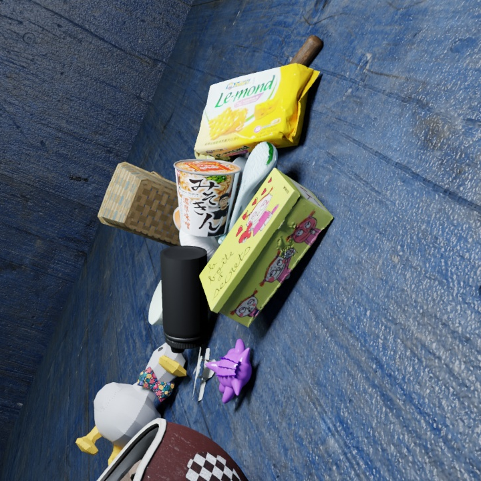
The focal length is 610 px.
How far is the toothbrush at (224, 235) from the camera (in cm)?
119.6
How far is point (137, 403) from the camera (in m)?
1.165
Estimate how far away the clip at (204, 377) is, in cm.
110.1
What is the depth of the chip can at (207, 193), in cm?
125.1
